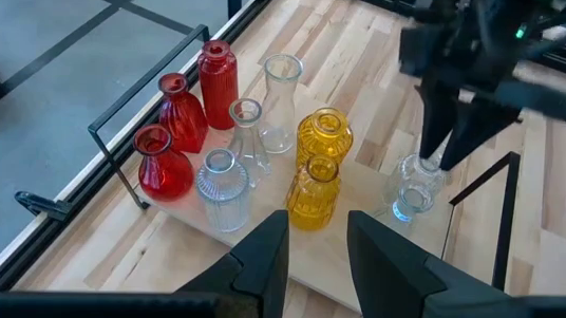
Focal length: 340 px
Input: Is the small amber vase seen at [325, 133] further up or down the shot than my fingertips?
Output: up
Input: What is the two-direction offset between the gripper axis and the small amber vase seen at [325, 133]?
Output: 0.030 m to the right and 0.048 m down
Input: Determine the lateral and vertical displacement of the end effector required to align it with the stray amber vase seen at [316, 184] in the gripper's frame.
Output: 0.016 m to the right and 0.090 m down
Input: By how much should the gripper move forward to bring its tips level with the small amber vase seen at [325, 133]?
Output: about 0.306 m
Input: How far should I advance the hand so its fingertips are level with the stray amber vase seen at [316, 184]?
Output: about 0.249 m
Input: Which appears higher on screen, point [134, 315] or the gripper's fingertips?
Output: the gripper's fingertips
